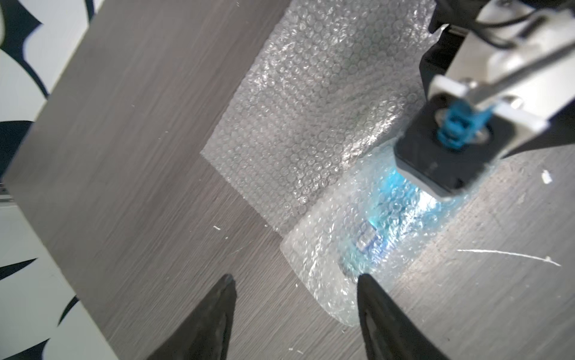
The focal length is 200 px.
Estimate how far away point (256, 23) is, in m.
0.25
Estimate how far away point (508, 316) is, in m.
0.18
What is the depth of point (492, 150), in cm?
7.8
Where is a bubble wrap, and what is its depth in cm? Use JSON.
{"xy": [328, 95], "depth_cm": 22.7}
